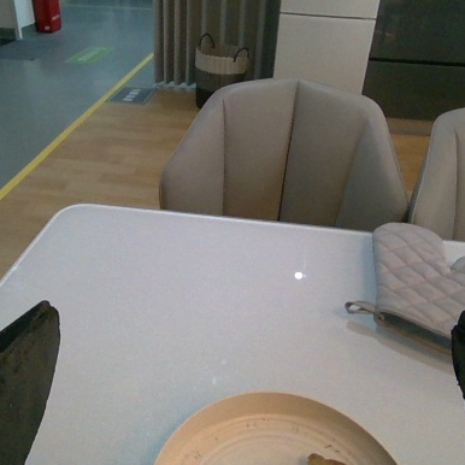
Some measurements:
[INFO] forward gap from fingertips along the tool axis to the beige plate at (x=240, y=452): 20.3 centimetres
